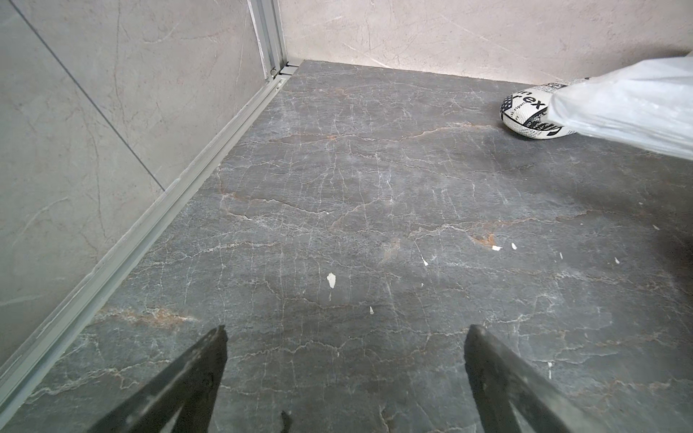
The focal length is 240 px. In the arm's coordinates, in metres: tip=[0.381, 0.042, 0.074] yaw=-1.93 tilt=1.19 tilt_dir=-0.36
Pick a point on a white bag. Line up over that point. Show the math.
White bag: pixel (631, 105)
Going straight down, the gripper lands at: (347, 373)
Gap right in the picture ≈ 0.181 m
Gap up in the picture ≈ 0.119 m
Picture right, in the arm's axes = (cos(yaw), sin(yaw)) = (cos(-1.93), sin(-1.93)) = (-0.352, -0.936)
Picture up, in the arm's axes = (-sin(yaw), cos(yaw)) = (0.936, -0.352)
Move = gap right · picture right + gap up · picture up = 0.181 · (-0.352, -0.936) + 0.119 · (0.936, -0.352) = (0.048, -0.211) m
Target = tip + move = (0.381, 0.042) + (0.048, -0.211) = (0.429, -0.169) m
Distance to move = √(0.048² + (-0.211)²) = 0.216 m
Lined up to begin with (within 0.02 m)? 0.216 ≥ 0.02, so no
